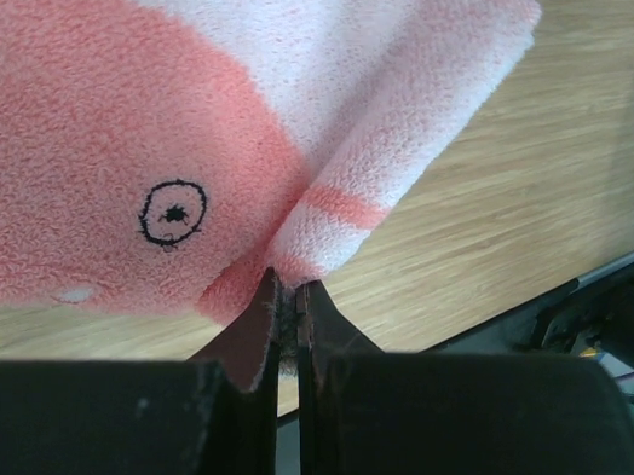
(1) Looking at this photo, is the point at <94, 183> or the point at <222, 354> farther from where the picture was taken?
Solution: point at <94, 183>
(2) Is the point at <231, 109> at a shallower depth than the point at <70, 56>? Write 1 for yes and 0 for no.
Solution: 0
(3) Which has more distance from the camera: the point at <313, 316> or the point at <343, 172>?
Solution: point at <343, 172>
